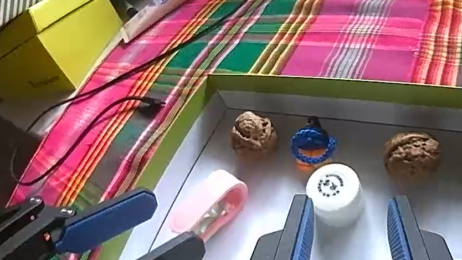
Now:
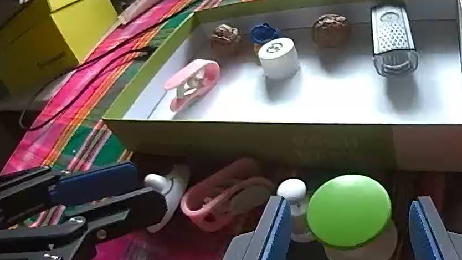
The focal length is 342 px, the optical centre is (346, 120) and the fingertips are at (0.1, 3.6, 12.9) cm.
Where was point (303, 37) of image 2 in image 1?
[368, 151]
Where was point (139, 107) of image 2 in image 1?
[136, 244]
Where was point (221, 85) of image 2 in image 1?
[251, 210]
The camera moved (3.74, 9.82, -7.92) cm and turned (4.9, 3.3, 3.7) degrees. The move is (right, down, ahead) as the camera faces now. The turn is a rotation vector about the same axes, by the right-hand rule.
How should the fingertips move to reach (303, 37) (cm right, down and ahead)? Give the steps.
Match in image 1: (368, 151)
Lens distortion: small
With the camera's turn undone = (368, 151) rotated by (-4.9, -3.3, -3.7) degrees = (351, 180)
Parallax in y = 180 - 37 = 143 px
Pixels from centre = 180 - 120 = 60 px
Depth = (focal length * move down - pixels from centre * move ahead) / parallax = (342 * 9.82 - 60 * (-7.92)) / 143 = (3358.44 - (-475.2)) / 143 = 3833.64 / 143 = 26.8 cm
Right of the camera ≈ -3.5 cm
Down from the camera ≈ -6.7 cm
Offset = (right, down, depth) - fingertips = (-3.5, -6.7, 26.8) - (0.1, 3.6, 12.9) = (-3.6, -10.3, 13.9) cm
If I closed now, would that point be between the fingertips? no
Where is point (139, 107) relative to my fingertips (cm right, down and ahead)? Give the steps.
Match in image 1: (136, 244)
Lens distortion: too large to triangulate
Depth by eye ≈ 23.4 cm
Right of the camera ≈ -16.3 cm
Down from the camera ≈ -1.0 cm
Offset = (right, down, depth) - fingertips = (-16.3, -1.0, 23.4) - (0.1, 3.6, 12.9) = (-16.4, -4.6, 10.5) cm
If I closed now, would that point be between the fingertips? no
